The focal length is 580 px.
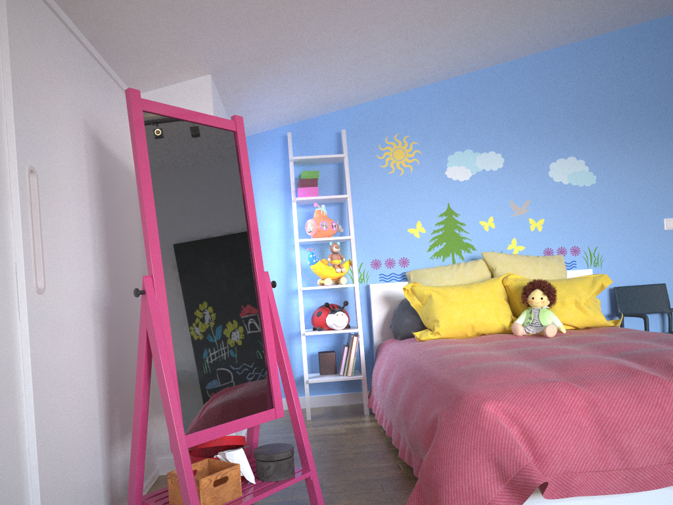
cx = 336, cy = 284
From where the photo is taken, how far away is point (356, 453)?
2.82 meters

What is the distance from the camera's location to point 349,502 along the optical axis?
220 centimetres

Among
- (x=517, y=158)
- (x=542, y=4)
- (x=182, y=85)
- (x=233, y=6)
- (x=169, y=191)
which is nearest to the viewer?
(x=169, y=191)

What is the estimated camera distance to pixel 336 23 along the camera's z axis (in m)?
2.59

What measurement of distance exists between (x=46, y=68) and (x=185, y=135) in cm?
45

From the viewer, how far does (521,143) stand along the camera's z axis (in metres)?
4.06

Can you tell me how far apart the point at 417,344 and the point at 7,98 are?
7.71 feet

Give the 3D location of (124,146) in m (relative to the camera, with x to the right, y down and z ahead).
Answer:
(-0.92, -0.60, 2.51)

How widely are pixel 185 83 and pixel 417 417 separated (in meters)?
1.83

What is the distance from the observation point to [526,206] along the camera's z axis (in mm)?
4063

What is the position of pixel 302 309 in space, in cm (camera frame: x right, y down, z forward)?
(-21, 16, 369)

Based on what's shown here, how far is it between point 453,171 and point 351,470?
2.29m

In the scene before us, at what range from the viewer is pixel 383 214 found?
3993mm

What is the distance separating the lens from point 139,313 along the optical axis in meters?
2.56

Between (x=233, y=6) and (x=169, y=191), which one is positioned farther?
(x=233, y=6)

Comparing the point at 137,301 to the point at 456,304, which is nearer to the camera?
the point at 137,301

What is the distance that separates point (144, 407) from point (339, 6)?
1773mm

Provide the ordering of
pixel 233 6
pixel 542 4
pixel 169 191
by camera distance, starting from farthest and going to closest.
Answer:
pixel 542 4 → pixel 233 6 → pixel 169 191

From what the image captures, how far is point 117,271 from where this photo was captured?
2.30 metres

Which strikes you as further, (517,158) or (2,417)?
(517,158)

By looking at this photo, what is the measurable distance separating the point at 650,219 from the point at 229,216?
3310 mm

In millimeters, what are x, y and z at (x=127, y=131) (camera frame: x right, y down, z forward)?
(-927, -678, 2584)

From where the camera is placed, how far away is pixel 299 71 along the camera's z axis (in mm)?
3030
